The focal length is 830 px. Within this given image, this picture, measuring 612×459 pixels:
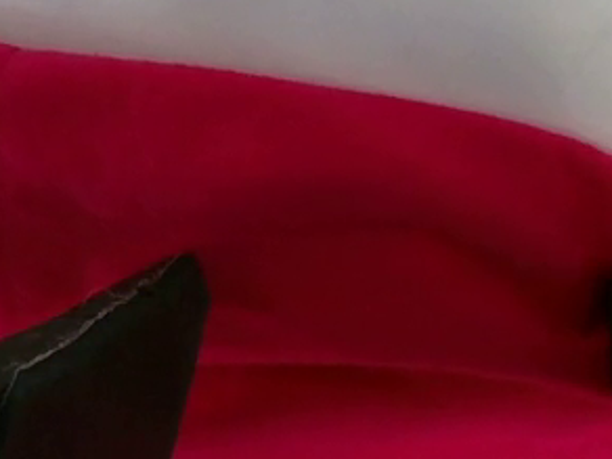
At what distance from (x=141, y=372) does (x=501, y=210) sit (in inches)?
2.46

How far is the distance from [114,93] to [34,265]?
3.6cm

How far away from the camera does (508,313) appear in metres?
0.144

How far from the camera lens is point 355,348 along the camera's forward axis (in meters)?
0.149

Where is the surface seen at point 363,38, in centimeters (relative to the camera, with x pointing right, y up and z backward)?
(0.9, 3.1, -13.2)

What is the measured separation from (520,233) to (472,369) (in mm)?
27

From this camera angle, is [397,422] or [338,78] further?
[397,422]

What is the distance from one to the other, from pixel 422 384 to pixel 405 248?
1.08 inches

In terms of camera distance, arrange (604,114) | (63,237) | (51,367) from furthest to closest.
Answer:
(63,237)
(604,114)
(51,367)

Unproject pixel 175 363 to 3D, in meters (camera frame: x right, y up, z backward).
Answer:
(-0.021, -0.022, -0.143)

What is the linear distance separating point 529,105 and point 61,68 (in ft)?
0.253

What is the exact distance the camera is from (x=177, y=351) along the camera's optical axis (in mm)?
144

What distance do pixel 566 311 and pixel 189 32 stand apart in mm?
81

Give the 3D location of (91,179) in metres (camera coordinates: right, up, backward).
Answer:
(-0.036, 0.009, -0.145)

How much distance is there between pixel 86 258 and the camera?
15.4 centimetres

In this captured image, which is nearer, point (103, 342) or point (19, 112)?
point (103, 342)

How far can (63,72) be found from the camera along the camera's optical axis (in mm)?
141

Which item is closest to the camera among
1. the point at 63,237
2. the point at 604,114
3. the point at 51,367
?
the point at 51,367

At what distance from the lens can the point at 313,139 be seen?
13.7 cm

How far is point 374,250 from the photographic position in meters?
0.143

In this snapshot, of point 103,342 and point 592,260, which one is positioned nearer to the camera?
point 103,342

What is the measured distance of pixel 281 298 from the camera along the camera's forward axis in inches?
5.92

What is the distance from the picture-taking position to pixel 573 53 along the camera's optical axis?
0.417 ft
